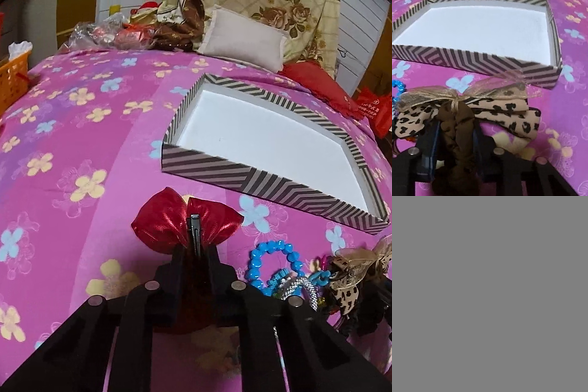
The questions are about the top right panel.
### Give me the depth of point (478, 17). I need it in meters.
0.265

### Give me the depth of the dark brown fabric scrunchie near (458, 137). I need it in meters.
0.105

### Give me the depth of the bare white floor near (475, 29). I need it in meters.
0.239

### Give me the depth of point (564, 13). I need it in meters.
0.278

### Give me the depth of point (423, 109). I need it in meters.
0.126

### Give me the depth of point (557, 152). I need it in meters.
0.123

